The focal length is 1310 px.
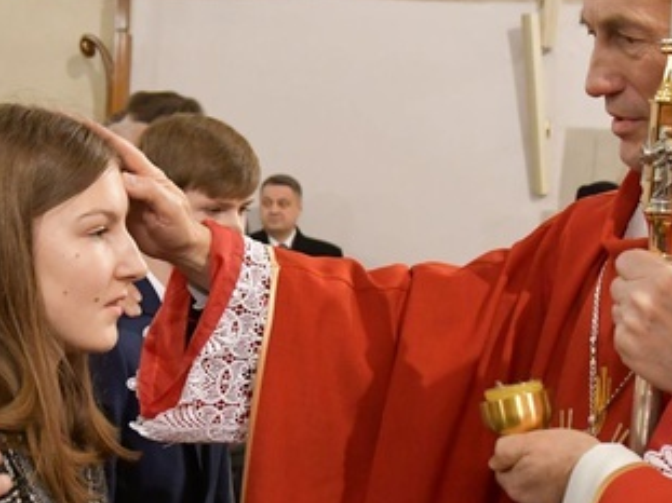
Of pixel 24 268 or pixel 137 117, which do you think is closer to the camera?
pixel 24 268

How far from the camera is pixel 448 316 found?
7.07ft

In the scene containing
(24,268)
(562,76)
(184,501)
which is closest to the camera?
(24,268)

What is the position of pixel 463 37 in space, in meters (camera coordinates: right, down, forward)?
(0.64, -1.08, 6.78)

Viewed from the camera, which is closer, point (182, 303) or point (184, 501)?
point (182, 303)

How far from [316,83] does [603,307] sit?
5.01m

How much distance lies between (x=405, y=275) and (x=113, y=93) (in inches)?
192

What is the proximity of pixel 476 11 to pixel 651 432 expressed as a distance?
5260 millimetres

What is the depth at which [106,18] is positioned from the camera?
709 cm

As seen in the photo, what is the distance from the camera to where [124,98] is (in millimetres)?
6885

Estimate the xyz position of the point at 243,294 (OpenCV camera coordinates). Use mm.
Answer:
(-150, 70, 2103)

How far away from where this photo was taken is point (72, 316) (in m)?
1.78

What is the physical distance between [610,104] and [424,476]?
629 mm

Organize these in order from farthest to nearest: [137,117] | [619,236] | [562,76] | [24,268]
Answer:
1. [562,76]
2. [137,117]
3. [619,236]
4. [24,268]

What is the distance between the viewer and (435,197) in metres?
6.78

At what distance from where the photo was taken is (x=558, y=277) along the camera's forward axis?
2133mm

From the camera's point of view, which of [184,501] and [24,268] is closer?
[24,268]

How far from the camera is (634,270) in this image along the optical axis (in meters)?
1.63

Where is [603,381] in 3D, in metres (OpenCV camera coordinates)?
(0.39, 0.19, 1.95)

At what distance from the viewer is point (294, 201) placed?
258 inches

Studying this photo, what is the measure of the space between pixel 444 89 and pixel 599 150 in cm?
84

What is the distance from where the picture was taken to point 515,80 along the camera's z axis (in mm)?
6739

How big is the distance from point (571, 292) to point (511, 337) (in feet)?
0.42
